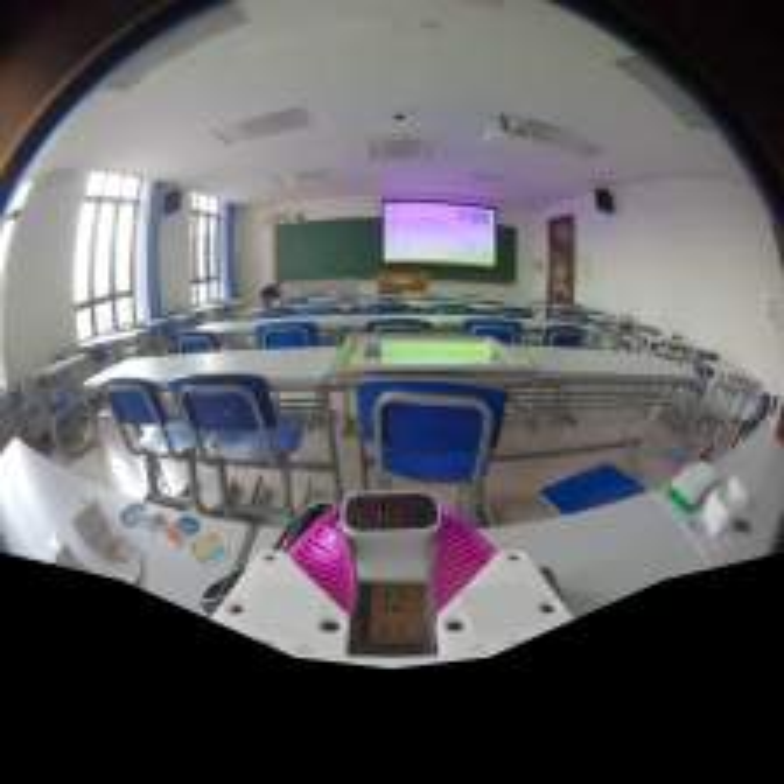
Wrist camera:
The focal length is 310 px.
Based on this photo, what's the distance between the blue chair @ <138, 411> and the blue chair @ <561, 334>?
227.9 cm.
